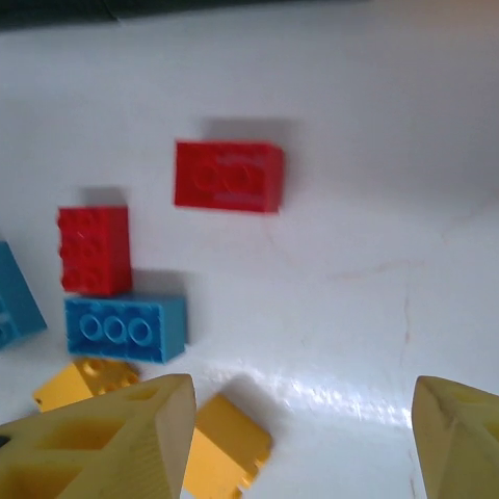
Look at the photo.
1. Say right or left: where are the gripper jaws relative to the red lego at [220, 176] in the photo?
right
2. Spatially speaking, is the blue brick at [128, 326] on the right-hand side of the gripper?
no
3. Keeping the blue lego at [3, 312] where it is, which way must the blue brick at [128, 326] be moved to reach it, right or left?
left
